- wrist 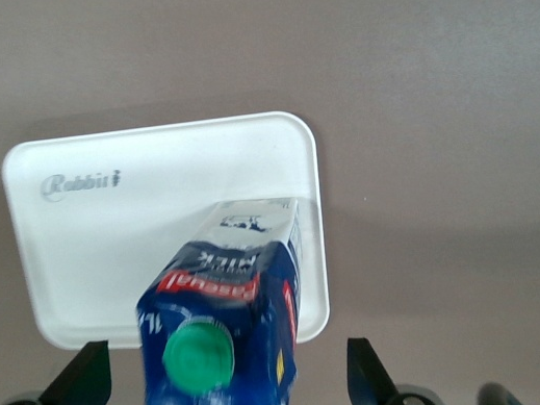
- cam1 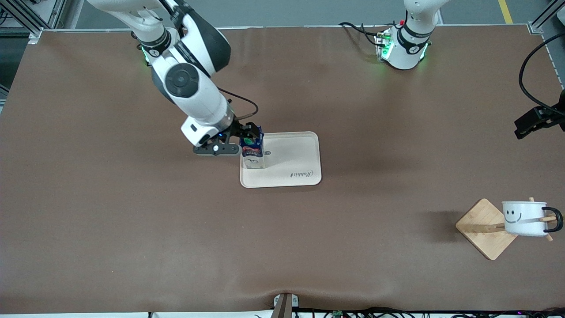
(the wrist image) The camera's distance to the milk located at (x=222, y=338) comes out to 18.0cm.
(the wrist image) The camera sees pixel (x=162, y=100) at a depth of 36.4cm.
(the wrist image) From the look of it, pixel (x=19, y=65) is 36.9cm from the camera.
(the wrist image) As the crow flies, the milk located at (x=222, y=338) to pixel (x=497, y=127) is 29.6cm.
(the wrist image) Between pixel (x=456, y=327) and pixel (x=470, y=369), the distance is 4.6cm.
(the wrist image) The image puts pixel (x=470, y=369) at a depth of 39.1cm.
